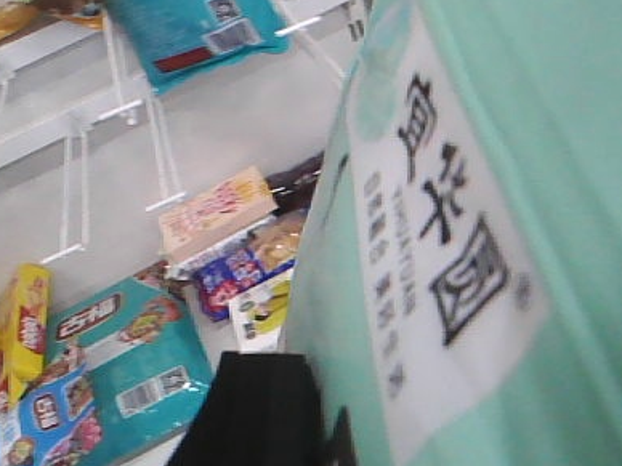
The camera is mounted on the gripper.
additional distance pixel (61, 132) beyond pixel (279, 457)	31.2 inches
camera range to pixel (561, 396)	3.2 inches
pixel (521, 373) depth estimate	3.4 inches
Euclidean pixel (61, 132)–pixel (279, 457)	33.5 inches
